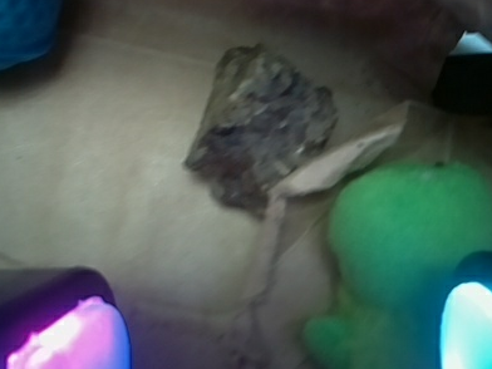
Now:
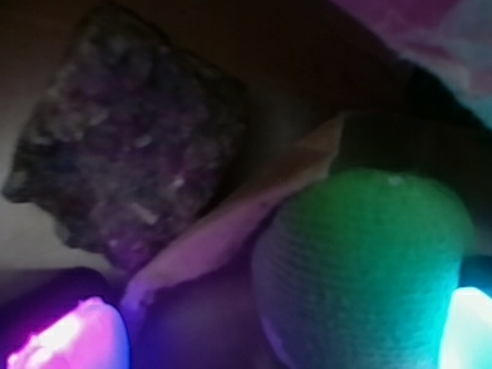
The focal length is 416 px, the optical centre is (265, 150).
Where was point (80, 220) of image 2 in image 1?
[235, 179]
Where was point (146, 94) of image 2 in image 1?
[286, 96]
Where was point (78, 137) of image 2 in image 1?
[246, 122]
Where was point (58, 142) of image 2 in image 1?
[234, 126]
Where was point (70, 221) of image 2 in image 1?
[227, 181]
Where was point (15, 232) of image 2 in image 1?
[175, 196]
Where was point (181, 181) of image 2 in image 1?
[302, 148]
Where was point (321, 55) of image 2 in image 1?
[371, 73]
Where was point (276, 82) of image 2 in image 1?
[342, 91]
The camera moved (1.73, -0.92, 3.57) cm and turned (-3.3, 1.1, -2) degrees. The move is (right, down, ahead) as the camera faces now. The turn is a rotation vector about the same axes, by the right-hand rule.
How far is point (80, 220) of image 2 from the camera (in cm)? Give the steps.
In image 1: (235, 179)
Lens distortion: small
With the camera's turn undone = (235, 179) rotated by (3.3, -1.1, 2) degrees = (226, 154)
Disparity in x = 226 − 80 = 146 px
Pixels from centre = 226 − 265 = -39 px
Depth = (focal length × move right − pixels from centre × move ahead) ÷ disparity = (416 × 1.73 − (-39) × 3.57) ÷ 146 = (719.68 − (-139.23)) ÷ 146 = 858.91 ÷ 146 = 5.9 cm
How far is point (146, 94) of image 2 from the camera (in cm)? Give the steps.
In image 1: (286, 96)
Lens distortion: small
With the camera's turn undone = (286, 96) rotated by (3.3, -1.1, 2) degrees = (280, 72)
Disparity in x = 280 − 146 = 134 px
Pixels from centre = 280 − 265 = 15 px
Depth = (focal length × move right − pixels from centre × move ahead) ÷ disparity = (416 × 1.73 − 15 × 3.57) ÷ 134 = (719.68 − 53.55) ÷ 134 = 666.13 ÷ 134 = 5.0 cm
